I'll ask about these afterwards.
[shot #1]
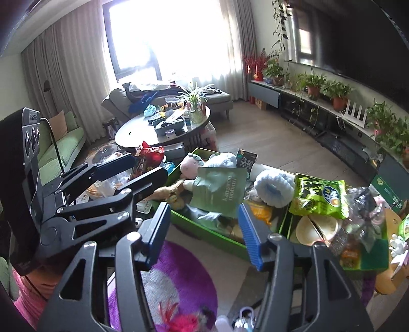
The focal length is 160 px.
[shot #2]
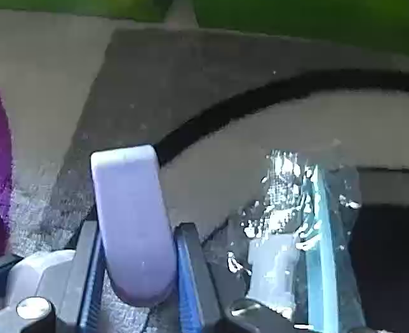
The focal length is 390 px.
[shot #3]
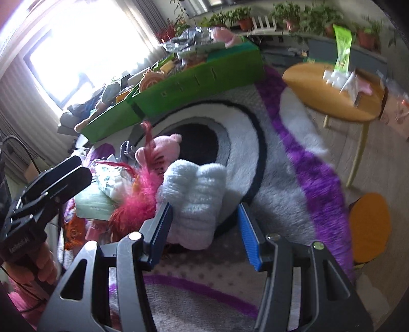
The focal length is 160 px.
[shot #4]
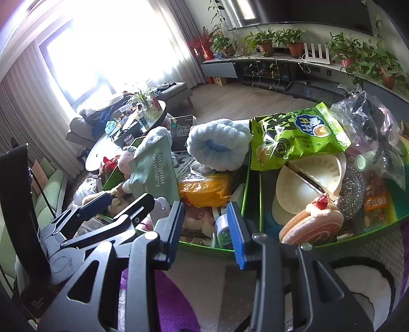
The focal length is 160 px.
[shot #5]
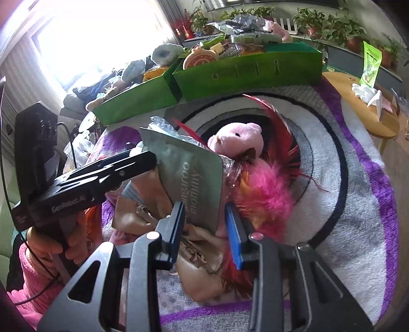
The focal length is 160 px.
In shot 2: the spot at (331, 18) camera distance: 0.158 m
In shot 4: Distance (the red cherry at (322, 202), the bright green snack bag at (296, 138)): 0.084 m
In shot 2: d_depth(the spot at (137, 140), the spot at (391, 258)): 0.034 m
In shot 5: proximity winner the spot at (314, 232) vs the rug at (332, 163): the spot at (314, 232)
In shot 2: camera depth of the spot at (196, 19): 0.189 m
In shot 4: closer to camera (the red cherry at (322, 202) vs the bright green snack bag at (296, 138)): the red cherry
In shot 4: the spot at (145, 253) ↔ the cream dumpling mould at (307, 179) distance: 0.162 m
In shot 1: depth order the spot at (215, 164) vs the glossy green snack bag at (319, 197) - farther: the spot at (215, 164)
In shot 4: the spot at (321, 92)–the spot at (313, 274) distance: 1.427 m
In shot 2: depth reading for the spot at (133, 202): 0.111 m
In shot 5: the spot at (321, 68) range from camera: 0.179 m
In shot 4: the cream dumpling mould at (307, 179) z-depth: 0.143 m
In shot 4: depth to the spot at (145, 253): 0.062 m
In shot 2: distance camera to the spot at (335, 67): 0.166 m
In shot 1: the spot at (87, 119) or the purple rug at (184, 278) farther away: the spot at (87, 119)
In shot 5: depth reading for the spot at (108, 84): 1.238 m
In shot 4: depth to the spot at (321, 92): 0.930 m
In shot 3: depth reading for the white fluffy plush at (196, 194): 0.119 m
